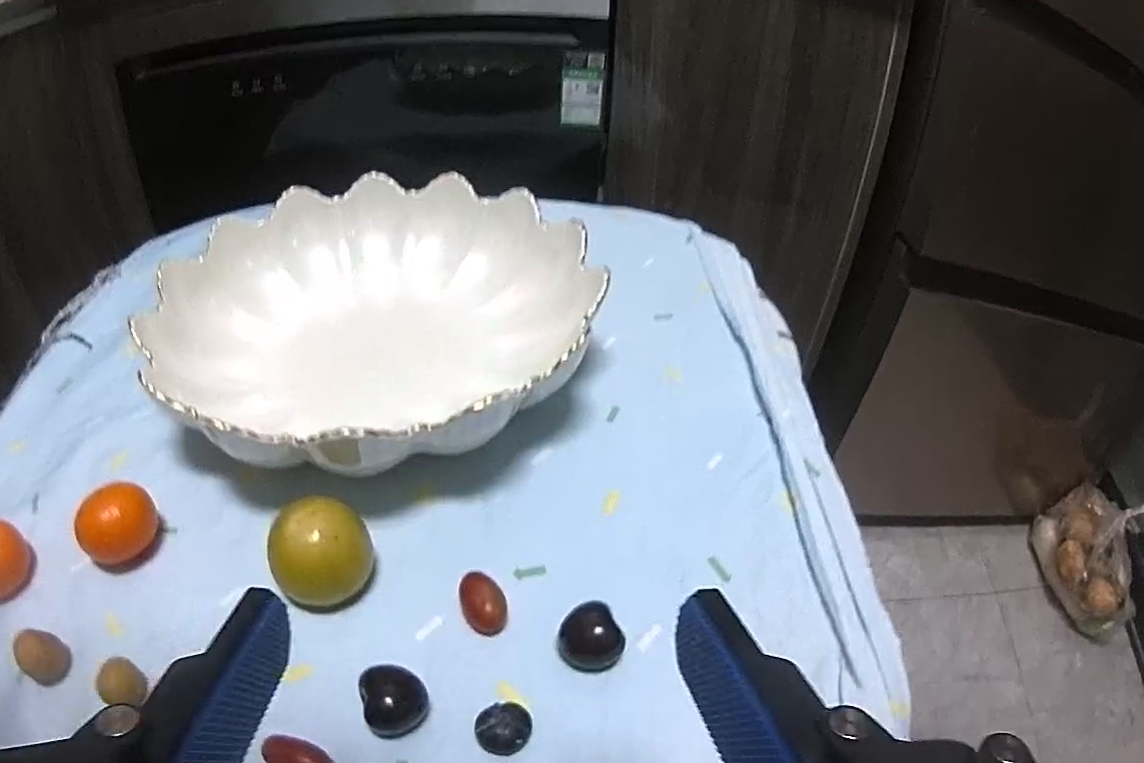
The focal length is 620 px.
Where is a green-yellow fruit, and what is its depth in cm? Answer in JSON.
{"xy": [321, 552], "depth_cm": 24.7}
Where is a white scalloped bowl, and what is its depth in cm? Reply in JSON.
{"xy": [364, 326], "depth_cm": 41.0}
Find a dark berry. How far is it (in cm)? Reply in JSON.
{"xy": [502, 728], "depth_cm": 21.6}
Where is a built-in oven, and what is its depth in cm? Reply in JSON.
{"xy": [364, 104], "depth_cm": 59.6}
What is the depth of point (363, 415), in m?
0.348
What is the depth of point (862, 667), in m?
0.224
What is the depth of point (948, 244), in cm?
51.0
